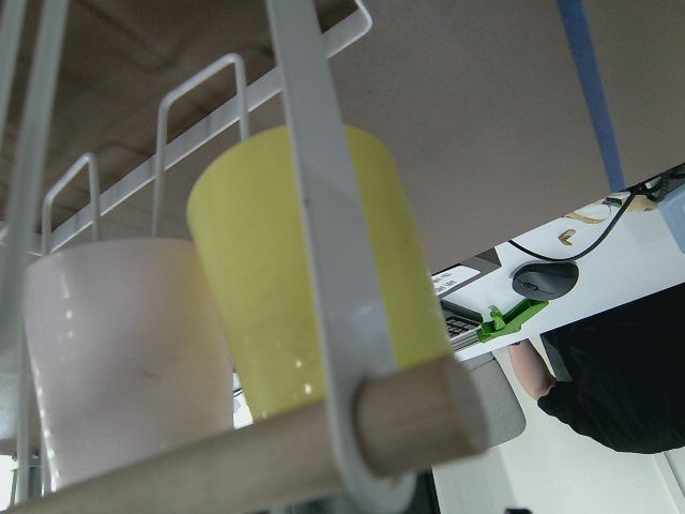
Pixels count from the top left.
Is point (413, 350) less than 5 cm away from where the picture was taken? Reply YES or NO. NO
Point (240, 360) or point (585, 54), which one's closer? It's point (240, 360).
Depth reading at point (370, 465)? About 6.4 cm from the camera.
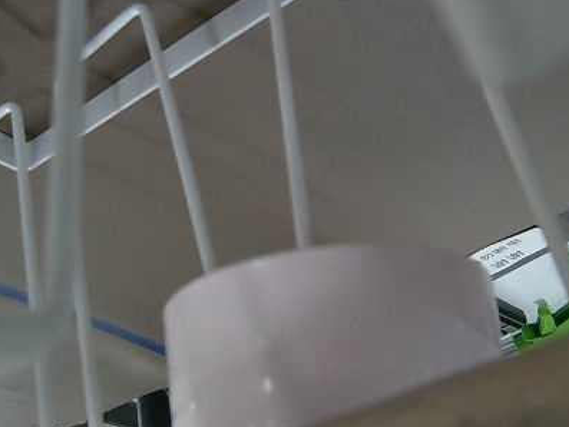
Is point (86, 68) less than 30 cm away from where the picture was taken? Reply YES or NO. YES
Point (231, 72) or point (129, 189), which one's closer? It's point (231, 72).
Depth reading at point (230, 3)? About 22.4 cm from the camera.
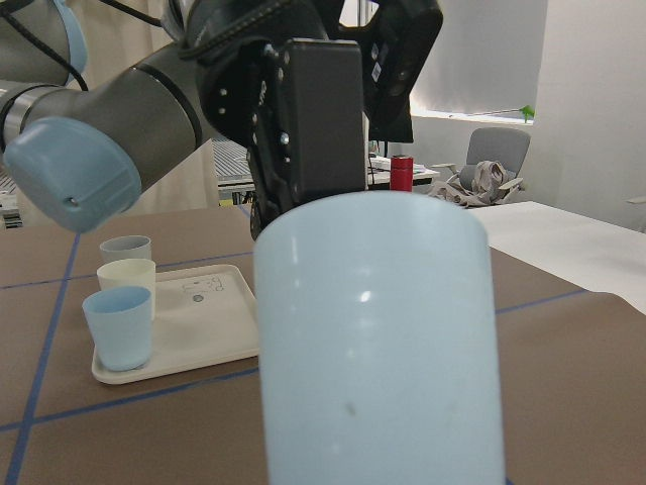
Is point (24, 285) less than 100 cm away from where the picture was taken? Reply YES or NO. YES
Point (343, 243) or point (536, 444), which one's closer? It's point (343, 243).
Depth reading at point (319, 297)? About 14.9 cm from the camera.
